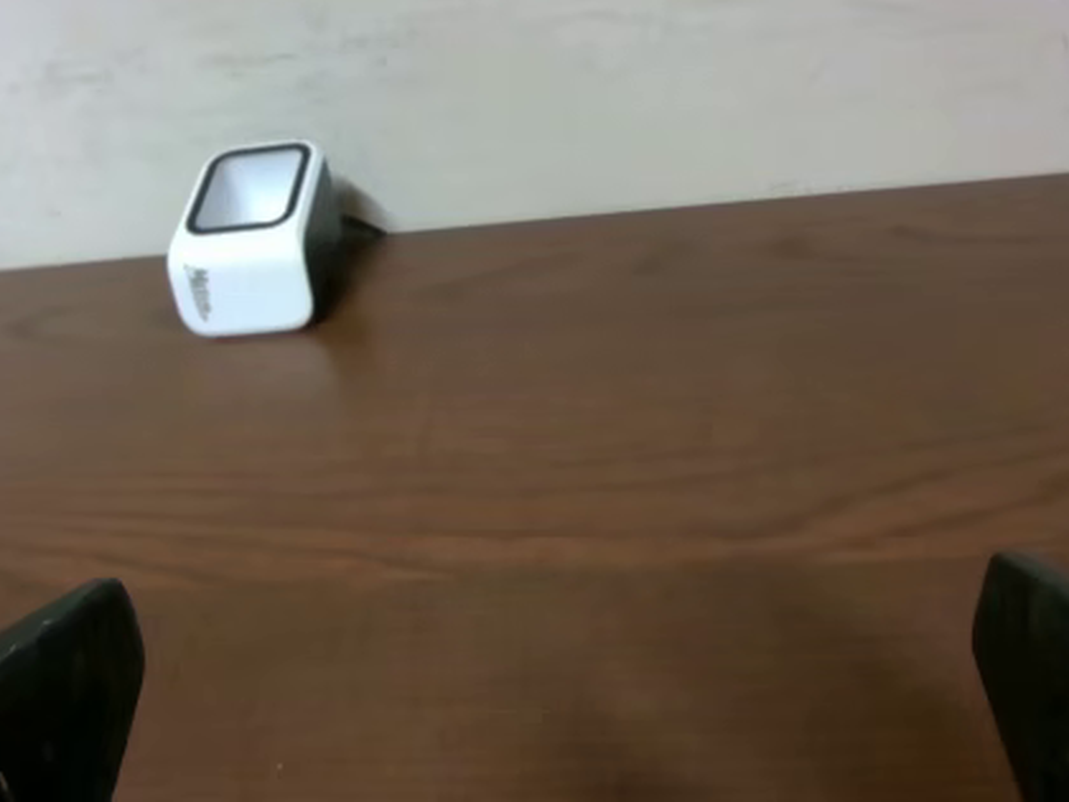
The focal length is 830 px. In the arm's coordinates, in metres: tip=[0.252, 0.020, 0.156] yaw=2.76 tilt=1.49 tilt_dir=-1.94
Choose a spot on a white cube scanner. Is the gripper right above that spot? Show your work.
White cube scanner: pixel (258, 232)
Going straight down, the gripper lands: below the image
Error right in the image ≈ -0.183 m
Error up in the image ≈ 0.383 m
Image right, in the arm's axes = (cos(yaw), sin(yaw)) = (cos(2.76), sin(2.76)) = (-0.928, 0.372)
Image up, in the arm's axes = (-sin(yaw), cos(yaw)) = (-0.372, -0.928)
Move = error right × image right + error up × image up = -0.183 × (-0.928, 0.372) + 0.383 × (-0.372, -0.928) = (0.027, -0.423) m
New position = tip + move = (0.252, 0.020) + (0.027, -0.423) = (0.279, -0.403) m
Distance to move = √(0.027² + (-0.423)²) = 0.424 m
Lined up (within 0.02 m)? 0.424 ≥ 0.02, so no
